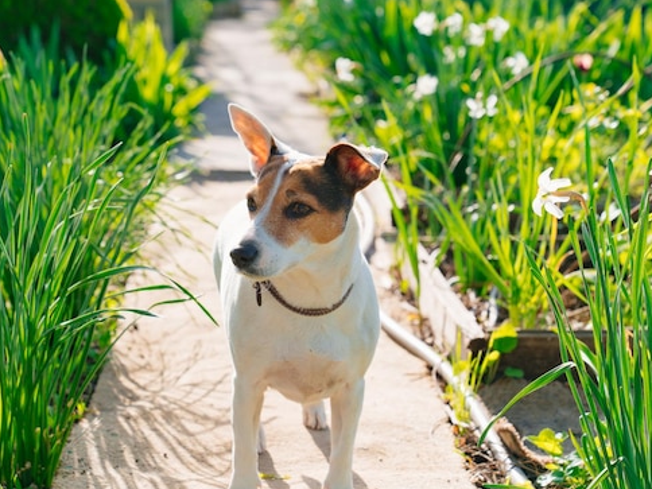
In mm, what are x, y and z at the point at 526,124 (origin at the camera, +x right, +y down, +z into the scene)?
(848, -508, 4536)

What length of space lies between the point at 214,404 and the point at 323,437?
0.47 m

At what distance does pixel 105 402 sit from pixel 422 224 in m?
2.33

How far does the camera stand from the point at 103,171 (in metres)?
3.96

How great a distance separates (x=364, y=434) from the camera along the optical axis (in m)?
3.70

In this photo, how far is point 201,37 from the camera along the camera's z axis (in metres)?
13.2

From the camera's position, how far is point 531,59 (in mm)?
6289

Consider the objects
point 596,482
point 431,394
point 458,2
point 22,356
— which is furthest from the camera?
point 458,2

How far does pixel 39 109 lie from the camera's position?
4.15m

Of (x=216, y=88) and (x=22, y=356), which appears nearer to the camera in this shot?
(x=22, y=356)

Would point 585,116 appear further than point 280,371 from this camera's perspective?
Yes

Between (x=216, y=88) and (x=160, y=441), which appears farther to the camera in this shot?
(x=216, y=88)

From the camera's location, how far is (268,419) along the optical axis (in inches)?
149

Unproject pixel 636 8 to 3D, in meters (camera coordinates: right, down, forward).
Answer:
(2.14, -1.62, 7.39)

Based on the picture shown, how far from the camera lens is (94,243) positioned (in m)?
3.58

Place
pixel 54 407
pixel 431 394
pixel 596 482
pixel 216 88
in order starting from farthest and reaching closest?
pixel 216 88 → pixel 431 394 → pixel 54 407 → pixel 596 482

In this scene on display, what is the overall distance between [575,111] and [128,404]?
263 cm

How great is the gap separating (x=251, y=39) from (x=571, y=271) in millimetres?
10485

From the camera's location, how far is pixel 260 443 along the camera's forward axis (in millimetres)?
3548

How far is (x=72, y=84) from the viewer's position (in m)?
7.60

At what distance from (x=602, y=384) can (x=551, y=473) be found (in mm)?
806

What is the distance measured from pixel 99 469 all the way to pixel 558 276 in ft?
5.90

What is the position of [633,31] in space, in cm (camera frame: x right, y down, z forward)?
(204, -141, 712)
